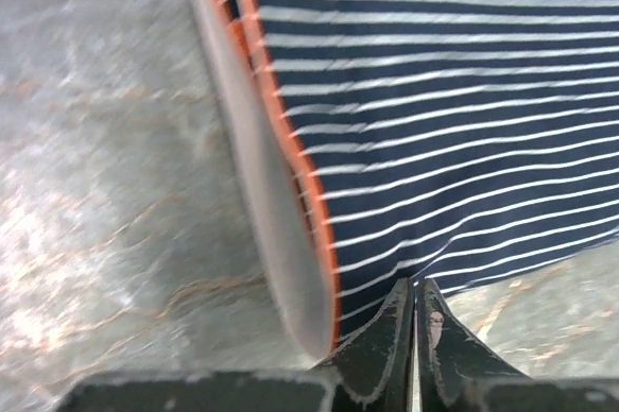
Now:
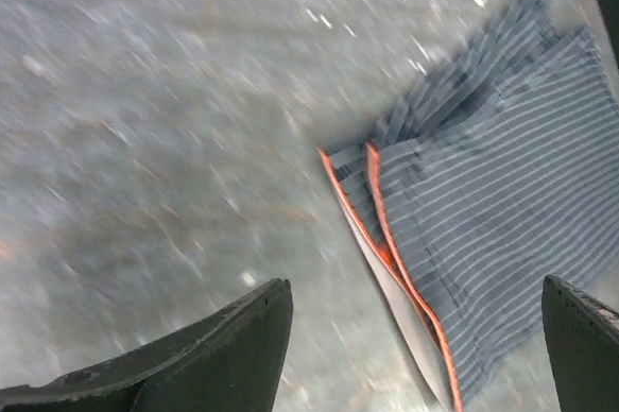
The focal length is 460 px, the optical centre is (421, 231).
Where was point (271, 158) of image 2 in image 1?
[172, 218]
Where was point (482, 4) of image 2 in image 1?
out of view
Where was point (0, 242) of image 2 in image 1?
out of view
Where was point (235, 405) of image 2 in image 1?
on the gripper
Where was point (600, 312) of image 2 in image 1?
on the gripper
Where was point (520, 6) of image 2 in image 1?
out of view
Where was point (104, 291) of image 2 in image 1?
out of view
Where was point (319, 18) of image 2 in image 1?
out of view
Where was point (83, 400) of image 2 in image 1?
on the gripper
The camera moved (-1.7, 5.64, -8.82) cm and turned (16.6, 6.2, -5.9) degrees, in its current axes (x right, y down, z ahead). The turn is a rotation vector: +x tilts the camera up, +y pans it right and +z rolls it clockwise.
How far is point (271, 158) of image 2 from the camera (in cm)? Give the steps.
In image 1: (172, 218)
Lens distortion: small
With the camera's turn undone = (172, 218) rotated by (-16.6, -6.2, 5.9) degrees = (91, 326)
Disparity in x = 91 − 271 = -180 px
Pixels from centre = 91 − 421 = -330 px
Depth = (focal length × move right − pixels from centre × move ahead) ÷ disparity = (460 × (-1.7) − (-330) × (-8.82)) ÷ (-180) = (-782 − 2910.6) ÷ (-180) = -3692.6 ÷ (-180) = 20.5 cm
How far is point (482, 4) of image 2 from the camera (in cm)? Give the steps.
In image 1: out of view, so can't triangulate
Depth ≈ 29.1 cm
